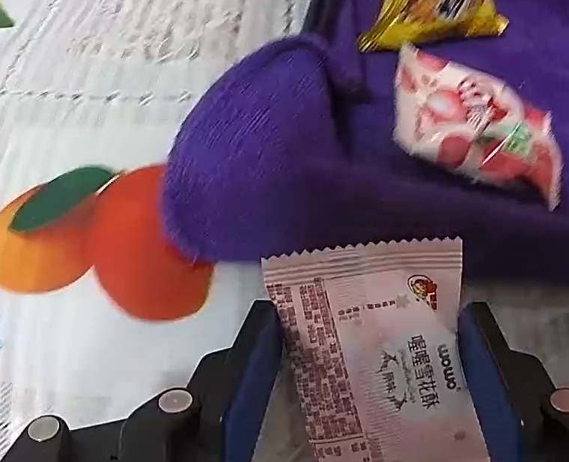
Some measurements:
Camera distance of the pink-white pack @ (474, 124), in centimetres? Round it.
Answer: 15cm
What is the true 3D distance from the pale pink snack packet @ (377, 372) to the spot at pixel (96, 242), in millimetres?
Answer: 92mm
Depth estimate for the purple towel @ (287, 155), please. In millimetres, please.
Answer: 118mm
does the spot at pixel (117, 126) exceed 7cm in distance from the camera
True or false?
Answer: True
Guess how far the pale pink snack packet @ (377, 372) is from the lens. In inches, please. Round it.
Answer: 4in
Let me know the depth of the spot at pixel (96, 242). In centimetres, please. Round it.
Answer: 14cm
